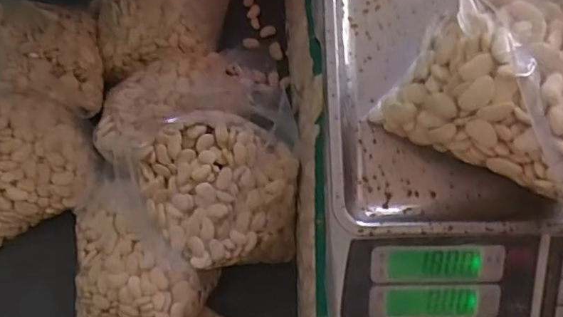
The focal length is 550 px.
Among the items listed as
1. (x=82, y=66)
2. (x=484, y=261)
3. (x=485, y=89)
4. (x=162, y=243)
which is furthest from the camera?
(x=82, y=66)

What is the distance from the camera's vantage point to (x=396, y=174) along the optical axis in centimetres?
40.2

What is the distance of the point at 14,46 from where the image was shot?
63.0cm

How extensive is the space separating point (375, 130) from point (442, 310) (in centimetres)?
15.3

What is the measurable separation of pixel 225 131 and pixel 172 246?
129 mm

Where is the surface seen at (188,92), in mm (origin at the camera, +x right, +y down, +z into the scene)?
(-103, -73, 618)

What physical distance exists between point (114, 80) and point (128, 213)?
186 mm

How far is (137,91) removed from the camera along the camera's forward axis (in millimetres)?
609

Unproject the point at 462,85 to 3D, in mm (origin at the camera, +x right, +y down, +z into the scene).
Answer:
(118, -48, 366)

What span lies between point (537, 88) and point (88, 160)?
0.460 meters

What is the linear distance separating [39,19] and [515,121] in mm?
540

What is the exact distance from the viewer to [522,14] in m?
0.389

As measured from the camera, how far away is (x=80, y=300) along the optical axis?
555 millimetres

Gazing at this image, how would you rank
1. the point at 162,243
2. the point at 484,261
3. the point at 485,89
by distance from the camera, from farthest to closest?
the point at 162,243 > the point at 484,261 > the point at 485,89

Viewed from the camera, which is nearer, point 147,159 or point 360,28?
point 360,28

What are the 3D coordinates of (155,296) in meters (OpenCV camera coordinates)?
(-0.123, 0.135, 0.541)

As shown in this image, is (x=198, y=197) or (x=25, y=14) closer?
(x=198, y=197)

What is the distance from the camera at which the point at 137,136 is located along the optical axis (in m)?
0.595

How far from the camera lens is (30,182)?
0.593 meters

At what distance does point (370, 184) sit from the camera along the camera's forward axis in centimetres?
39.9

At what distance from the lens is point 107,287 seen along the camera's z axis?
0.545 m

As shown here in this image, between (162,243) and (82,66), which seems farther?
(82,66)

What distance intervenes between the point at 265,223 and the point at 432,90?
251mm
